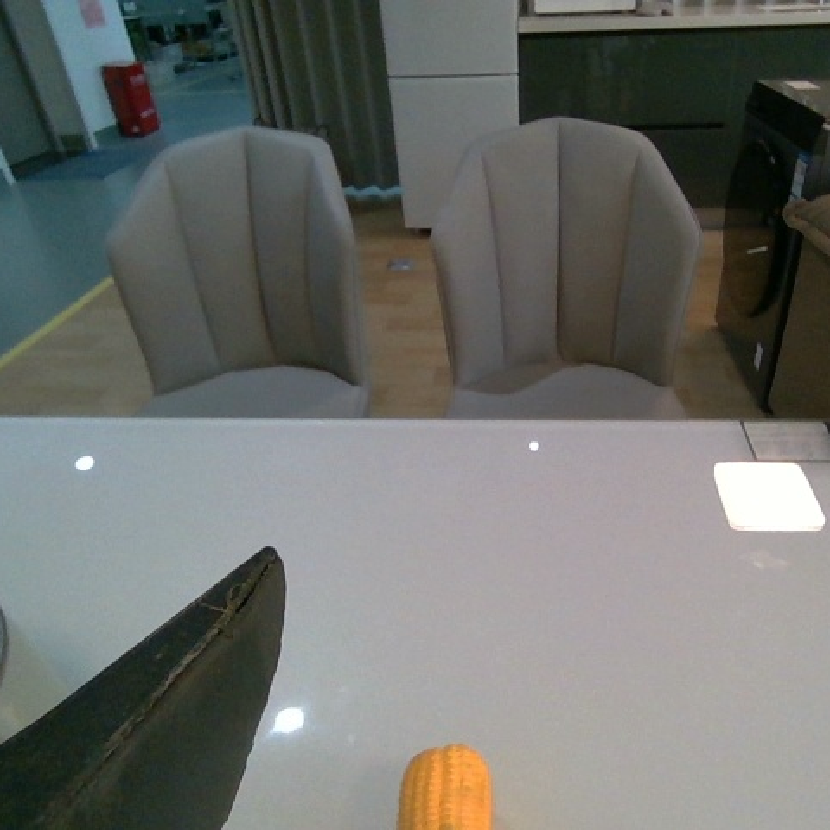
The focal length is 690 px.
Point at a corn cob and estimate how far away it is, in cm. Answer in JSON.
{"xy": [446, 782], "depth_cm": 37.1}
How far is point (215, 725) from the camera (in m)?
0.08
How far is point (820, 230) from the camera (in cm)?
156.4
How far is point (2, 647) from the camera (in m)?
0.35
